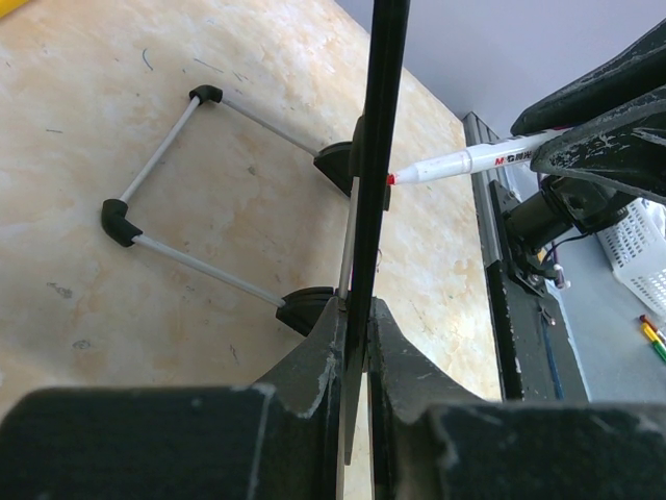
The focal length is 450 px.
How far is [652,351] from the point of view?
0.717m

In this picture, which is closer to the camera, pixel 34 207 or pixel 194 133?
pixel 34 207

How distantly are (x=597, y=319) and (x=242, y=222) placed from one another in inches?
22.24

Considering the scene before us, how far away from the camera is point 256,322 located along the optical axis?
9.90 inches

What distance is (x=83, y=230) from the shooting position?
0.217 metres

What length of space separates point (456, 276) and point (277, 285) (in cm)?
21.7

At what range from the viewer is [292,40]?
485mm

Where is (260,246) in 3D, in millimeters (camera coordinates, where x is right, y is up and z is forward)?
(-45, 2, 286)

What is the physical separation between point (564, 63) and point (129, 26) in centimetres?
67.2

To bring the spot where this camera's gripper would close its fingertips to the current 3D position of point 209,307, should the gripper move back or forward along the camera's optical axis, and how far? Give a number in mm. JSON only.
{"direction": "forward", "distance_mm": 89}

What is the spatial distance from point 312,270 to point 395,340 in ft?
0.667

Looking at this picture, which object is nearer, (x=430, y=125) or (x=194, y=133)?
(x=194, y=133)

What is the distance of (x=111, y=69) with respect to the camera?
0.287m

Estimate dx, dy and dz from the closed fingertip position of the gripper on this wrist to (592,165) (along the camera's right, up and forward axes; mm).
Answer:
(95, 53, 22)

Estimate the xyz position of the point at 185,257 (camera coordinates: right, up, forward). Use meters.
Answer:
(-0.078, -0.004, 0.242)

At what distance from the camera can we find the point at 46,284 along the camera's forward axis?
193 millimetres

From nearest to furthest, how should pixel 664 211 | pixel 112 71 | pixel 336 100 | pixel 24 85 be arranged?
pixel 24 85, pixel 112 71, pixel 336 100, pixel 664 211

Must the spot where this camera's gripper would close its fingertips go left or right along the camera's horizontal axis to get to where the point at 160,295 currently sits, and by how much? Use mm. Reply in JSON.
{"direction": "left", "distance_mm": 92}

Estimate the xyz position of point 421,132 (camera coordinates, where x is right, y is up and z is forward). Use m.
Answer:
(0.118, 0.155, 0.589)

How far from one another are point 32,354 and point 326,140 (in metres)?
0.294

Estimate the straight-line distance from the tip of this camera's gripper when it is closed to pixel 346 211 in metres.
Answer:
0.226

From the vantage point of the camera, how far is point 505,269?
1.618ft

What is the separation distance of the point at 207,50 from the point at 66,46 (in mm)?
117

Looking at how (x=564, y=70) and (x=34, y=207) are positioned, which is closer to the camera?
(x=34, y=207)

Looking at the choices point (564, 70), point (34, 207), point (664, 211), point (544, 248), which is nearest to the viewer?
point (34, 207)

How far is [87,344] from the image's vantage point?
0.191 m

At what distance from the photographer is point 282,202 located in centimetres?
32.3
